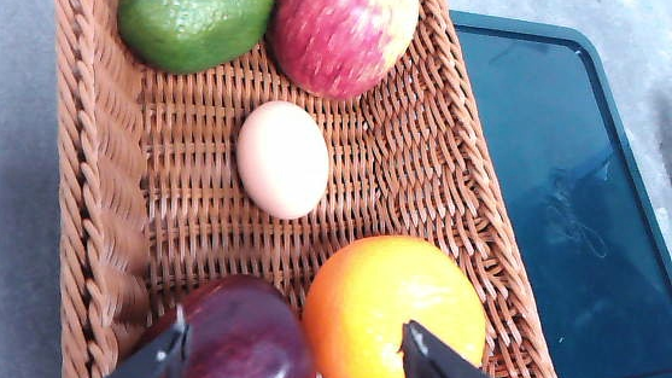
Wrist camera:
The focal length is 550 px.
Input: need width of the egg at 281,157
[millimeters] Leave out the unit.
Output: 44
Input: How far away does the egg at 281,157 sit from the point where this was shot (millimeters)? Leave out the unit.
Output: 254
